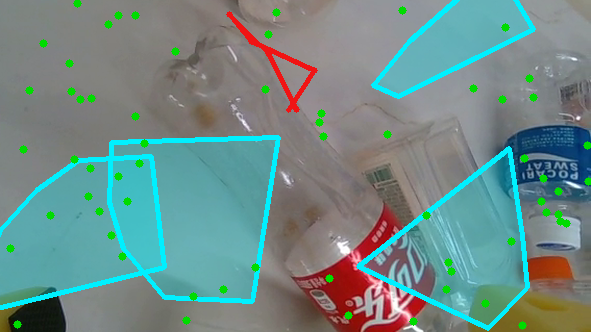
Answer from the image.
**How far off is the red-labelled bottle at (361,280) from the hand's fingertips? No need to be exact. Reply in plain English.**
The gap from the gripper tips to the red-labelled bottle at (361,280) is around 11 centimeters.

